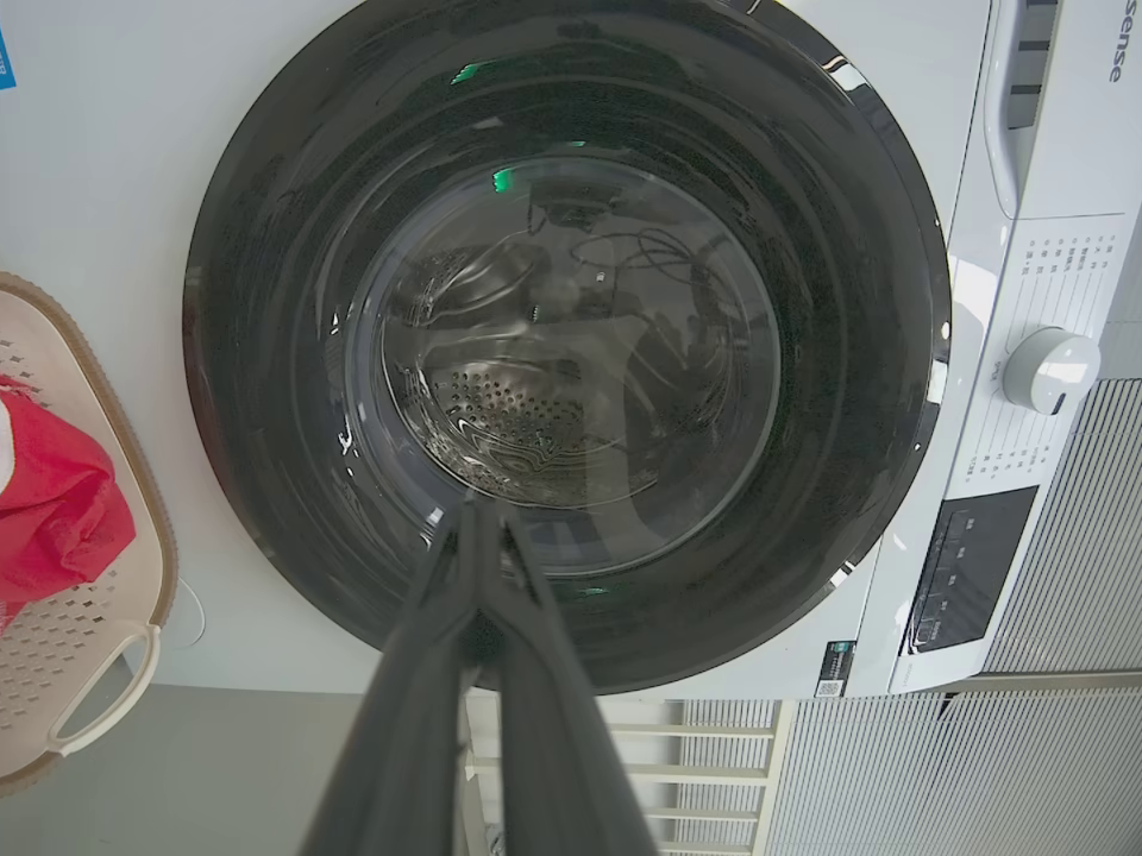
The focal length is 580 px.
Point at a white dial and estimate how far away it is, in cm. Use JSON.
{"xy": [1049, 370], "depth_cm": 32.3}
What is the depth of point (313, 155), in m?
0.30
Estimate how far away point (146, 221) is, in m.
0.35
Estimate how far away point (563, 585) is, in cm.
42.0
